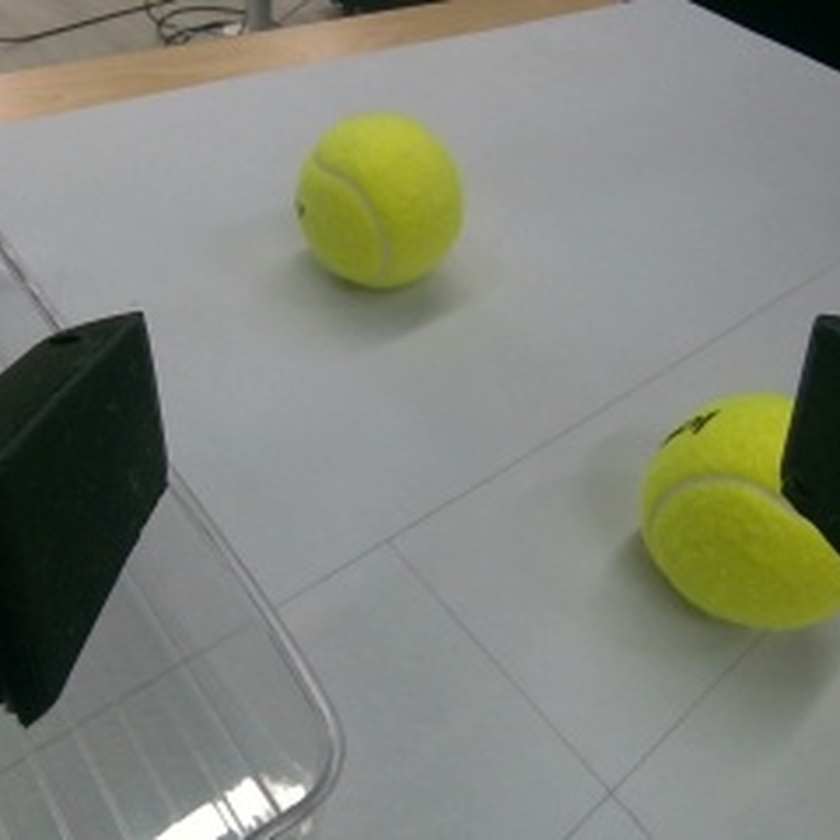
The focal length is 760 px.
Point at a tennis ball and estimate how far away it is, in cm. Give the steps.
Pixel: (750, 561)
Edge pixels: (696, 417), (779, 628)
Size in pixels = sqrt((779 - 696)^2 + (628 - 417)^2) = 227 px
Physical size: about 6.0 cm
Distance = focal length * physical size / size in pixels = 760 * 6.0 / 227 = 20.1 cm
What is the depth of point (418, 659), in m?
0.21
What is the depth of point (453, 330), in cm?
30.5
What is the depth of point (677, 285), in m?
0.35
